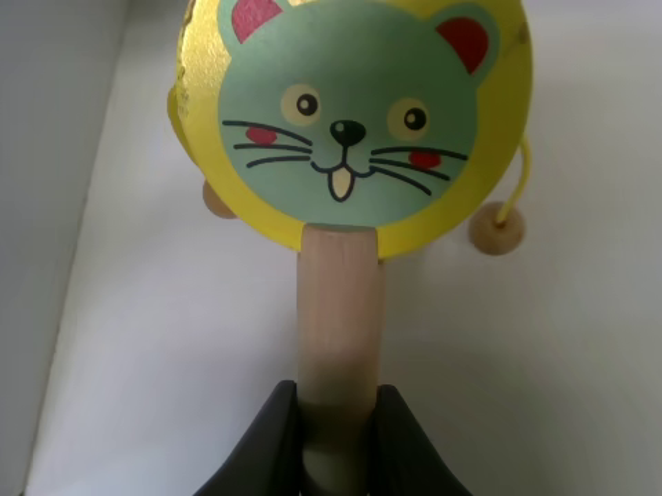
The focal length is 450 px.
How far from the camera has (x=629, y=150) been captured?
0.413 feet

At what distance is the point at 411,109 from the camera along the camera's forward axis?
7.3 centimetres

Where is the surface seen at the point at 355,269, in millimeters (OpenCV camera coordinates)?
(4, 4, 80)

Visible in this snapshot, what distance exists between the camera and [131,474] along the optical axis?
12.1cm

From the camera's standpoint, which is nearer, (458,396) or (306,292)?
(306,292)

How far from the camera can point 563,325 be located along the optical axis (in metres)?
0.11

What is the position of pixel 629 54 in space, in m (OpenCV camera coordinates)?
(0.091, -0.059, 0.136)

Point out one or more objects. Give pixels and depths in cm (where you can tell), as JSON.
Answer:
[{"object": "beaded string", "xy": [497, 232]}, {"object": "white shelf", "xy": [646, 345], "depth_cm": 10.9}, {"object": "cat-faced drum rattle", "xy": [349, 117], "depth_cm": 7.5}]

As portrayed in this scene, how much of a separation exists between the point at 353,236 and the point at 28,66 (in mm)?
121

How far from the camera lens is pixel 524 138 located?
131 millimetres

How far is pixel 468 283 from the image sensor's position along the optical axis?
0.401ft

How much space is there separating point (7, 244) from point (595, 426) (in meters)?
0.16

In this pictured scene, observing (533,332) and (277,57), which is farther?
(533,332)

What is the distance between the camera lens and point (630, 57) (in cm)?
13.5

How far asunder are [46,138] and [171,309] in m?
0.07

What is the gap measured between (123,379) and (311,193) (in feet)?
0.29

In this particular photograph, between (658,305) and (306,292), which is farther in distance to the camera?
(658,305)

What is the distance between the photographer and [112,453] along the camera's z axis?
124 mm
